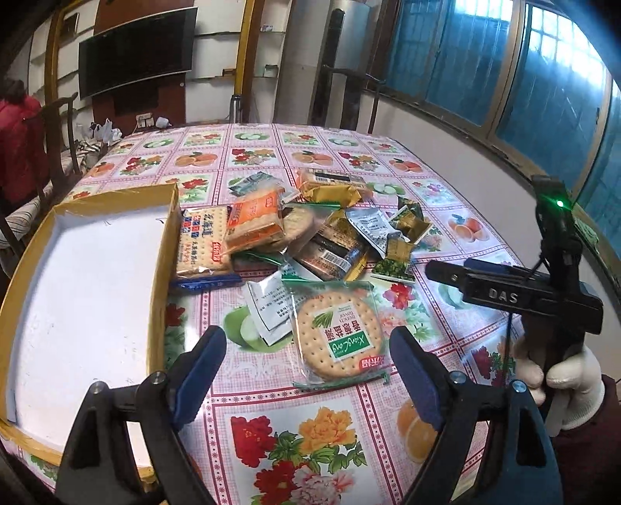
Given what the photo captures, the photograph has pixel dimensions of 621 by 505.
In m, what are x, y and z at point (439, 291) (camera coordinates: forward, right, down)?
(0.258, 0.159, 0.034)

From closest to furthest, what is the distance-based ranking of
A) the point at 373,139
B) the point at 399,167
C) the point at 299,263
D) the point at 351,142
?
the point at 299,263 < the point at 399,167 < the point at 351,142 < the point at 373,139

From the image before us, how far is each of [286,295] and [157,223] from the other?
0.633 feet

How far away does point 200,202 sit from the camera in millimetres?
304

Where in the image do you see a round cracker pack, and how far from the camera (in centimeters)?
(336, 340), 17.6 centimeters

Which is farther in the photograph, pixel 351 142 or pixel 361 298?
pixel 351 142

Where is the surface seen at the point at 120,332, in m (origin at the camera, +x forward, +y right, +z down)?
(0.158, -0.166, 0.061)

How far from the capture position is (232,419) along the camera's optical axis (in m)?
0.139

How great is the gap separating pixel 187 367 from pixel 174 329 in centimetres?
12.6

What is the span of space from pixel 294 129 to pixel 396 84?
65.44 inches

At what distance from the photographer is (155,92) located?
1.460 metres

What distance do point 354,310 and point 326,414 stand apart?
88 millimetres

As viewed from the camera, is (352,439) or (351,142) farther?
(351,142)

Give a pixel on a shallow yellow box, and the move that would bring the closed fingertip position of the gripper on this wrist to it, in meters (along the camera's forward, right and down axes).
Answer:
(163, 248), offset (0.057, -0.130, -0.048)

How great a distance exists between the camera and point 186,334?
17.8 cm

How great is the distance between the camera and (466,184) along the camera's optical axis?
1.010m

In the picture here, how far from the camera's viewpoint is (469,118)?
3.211 feet

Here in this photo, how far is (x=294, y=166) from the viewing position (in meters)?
0.419

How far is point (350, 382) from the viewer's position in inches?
6.61
